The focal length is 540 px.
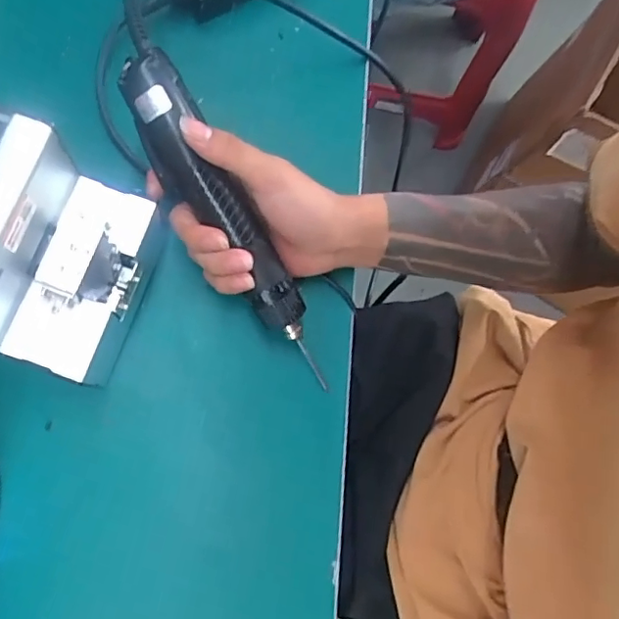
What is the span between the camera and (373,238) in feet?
1.262

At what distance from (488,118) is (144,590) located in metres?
1.239

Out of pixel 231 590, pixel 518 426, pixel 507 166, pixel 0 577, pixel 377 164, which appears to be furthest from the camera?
pixel 377 164

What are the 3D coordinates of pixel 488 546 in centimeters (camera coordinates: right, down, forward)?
(13.8, 19.1, 49.6)

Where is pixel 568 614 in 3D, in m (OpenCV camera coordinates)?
(0.145, 0.176, 0.366)

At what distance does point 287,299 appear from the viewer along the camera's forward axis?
1.217 feet

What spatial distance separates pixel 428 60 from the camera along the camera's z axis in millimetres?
1355

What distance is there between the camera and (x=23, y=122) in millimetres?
260

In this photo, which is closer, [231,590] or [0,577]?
[0,577]

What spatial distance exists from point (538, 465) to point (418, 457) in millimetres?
111

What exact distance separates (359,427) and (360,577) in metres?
0.125

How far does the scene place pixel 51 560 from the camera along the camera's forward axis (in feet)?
1.234

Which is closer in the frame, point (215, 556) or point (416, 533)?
point (215, 556)

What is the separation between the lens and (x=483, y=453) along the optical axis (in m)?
0.517

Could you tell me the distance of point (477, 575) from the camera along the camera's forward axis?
0.498 metres

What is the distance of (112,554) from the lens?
0.394 metres

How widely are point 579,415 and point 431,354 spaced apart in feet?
0.401

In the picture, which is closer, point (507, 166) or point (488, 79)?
point (507, 166)

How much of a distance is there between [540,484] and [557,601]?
0.076m

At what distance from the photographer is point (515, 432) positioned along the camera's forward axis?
467mm

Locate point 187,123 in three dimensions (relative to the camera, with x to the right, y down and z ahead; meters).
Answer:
(-0.075, -0.112, 0.312)

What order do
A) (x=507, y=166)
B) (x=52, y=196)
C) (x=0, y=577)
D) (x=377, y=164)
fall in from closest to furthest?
(x=52, y=196) < (x=0, y=577) < (x=507, y=166) < (x=377, y=164)

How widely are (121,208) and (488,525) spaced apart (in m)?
0.393
